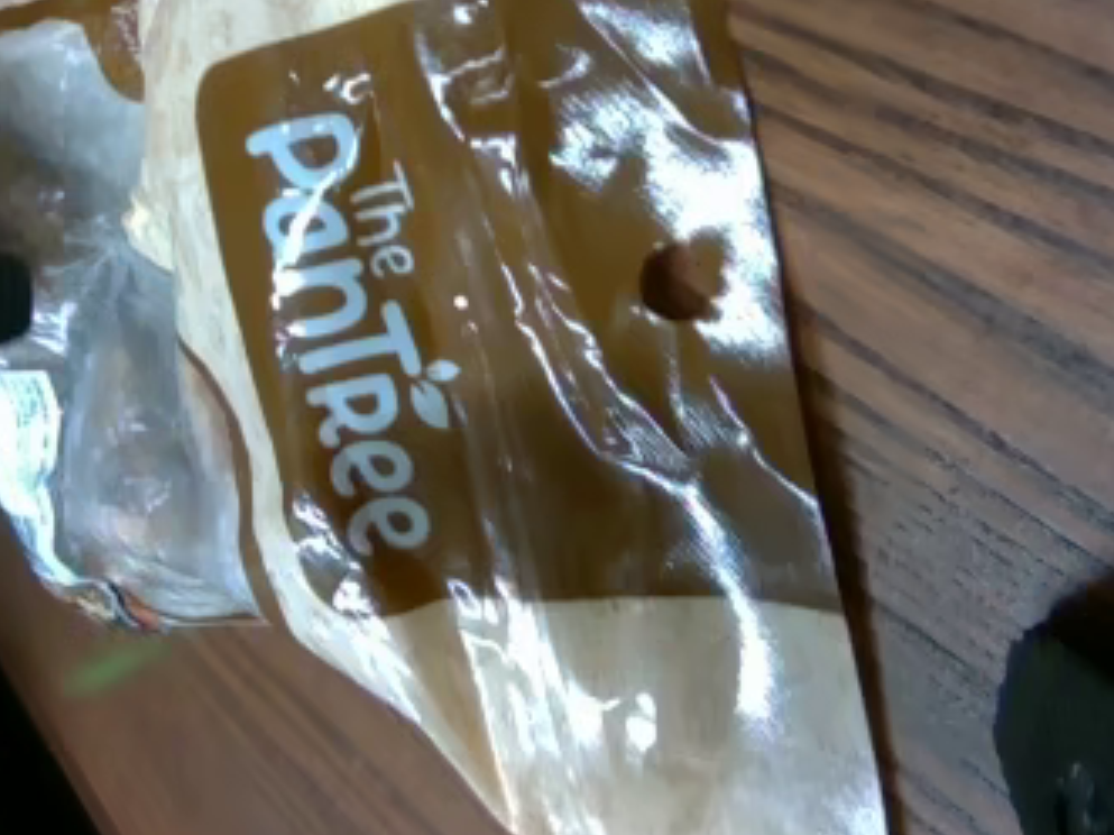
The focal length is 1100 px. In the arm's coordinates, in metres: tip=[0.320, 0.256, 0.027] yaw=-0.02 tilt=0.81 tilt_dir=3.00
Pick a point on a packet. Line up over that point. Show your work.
Packet: pixel (385, 412)
Where the gripper would land: (690, 544)
Offset right in the image ≈ -0.034 m
Offset up in the image ≈ 0.007 m
Image right, in the arm's axes = (cos(yaw), sin(yaw)) = (cos(-0.02), sin(-0.02)) = (1.000, -0.020)
Image up, in the arm's axes = (-sin(yaw), cos(yaw)) = (0.020, 1.000)
Move = offset right × image right + offset up × image up = -0.034 × (1.000, -0.020) + 0.007 × (0.020, 1.000) = (-0.034, 0.008) m
Target = tip + move = (0.320, 0.256) + (-0.034, 0.008) = (0.286, 0.264) m
Length of the move = √((-0.034)² + 0.008²) = 0.035 m
Lined up before the move (within 0.02 m)? 0.035 ≥ 0.02, so no
